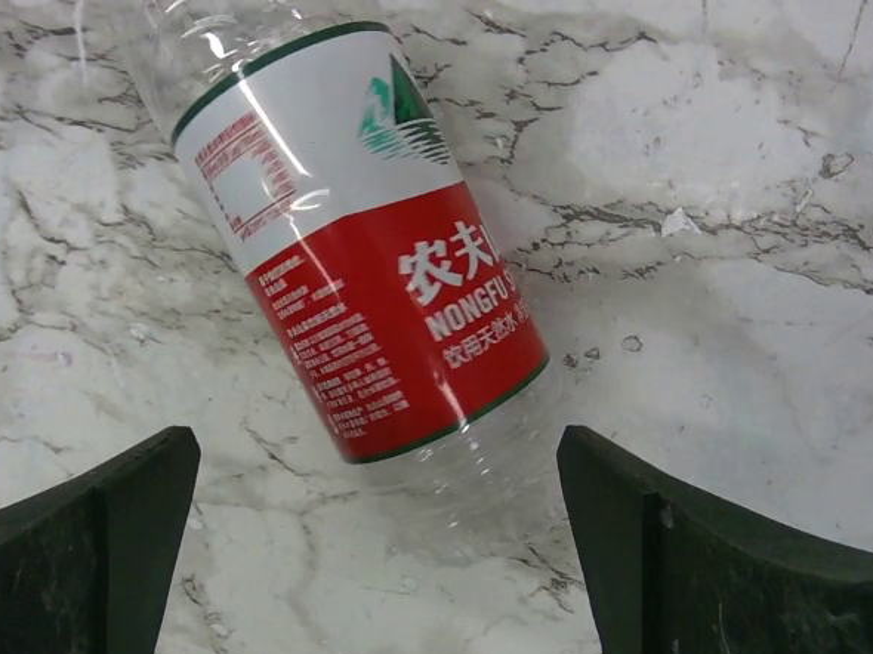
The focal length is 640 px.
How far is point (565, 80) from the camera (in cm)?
18.1
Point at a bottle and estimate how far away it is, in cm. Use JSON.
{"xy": [278, 89], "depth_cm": 13.5}
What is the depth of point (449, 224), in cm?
14.4
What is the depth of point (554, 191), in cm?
18.9
